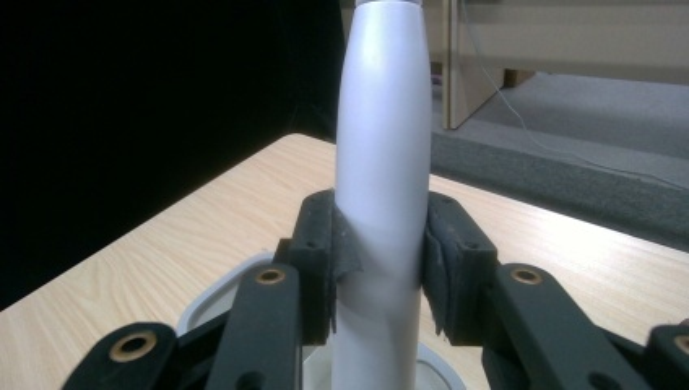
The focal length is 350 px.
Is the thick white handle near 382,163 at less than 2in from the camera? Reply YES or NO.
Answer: NO
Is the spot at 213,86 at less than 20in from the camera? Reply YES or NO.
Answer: NO
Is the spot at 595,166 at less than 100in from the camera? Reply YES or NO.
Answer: YES
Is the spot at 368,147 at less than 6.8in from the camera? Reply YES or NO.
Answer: YES
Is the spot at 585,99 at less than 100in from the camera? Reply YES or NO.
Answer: YES
